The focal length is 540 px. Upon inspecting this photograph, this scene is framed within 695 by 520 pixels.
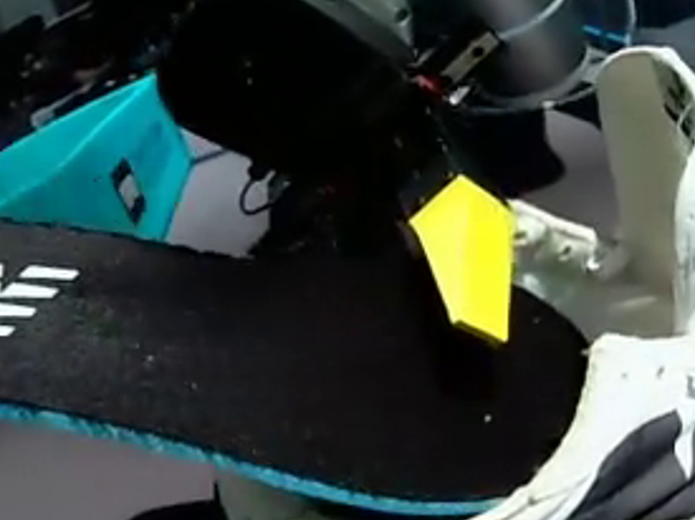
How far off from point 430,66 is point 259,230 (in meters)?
0.320

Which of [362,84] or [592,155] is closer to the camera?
[362,84]

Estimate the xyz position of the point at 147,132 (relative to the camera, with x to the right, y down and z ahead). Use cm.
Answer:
(-22.3, -14.8, 56.1)

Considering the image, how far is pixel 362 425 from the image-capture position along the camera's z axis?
0.365ft

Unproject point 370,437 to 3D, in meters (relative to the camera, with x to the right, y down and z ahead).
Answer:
(0.005, 0.038, 0.110)

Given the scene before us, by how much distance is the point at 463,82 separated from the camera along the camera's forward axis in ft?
0.606

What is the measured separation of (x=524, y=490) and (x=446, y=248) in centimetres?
6.6

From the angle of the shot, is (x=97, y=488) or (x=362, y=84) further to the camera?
(x=97, y=488)

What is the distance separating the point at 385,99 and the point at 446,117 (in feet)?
0.076

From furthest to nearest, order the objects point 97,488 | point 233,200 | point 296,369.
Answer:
point 233,200 > point 97,488 > point 296,369

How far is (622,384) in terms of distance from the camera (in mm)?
122

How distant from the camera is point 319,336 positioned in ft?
0.400

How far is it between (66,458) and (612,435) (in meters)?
0.325

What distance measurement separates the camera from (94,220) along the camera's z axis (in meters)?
0.386

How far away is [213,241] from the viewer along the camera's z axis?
489mm

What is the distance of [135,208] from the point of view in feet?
1.549

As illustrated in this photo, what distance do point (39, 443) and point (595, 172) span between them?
1.597 feet

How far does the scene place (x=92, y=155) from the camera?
0.410m

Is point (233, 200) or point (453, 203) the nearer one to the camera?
point (453, 203)

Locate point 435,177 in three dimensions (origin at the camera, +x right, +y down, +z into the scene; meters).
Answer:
(0.025, -0.025, 0.155)

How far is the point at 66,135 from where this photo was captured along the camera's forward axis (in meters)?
0.671

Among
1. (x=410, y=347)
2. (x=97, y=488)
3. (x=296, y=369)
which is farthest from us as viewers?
(x=97, y=488)
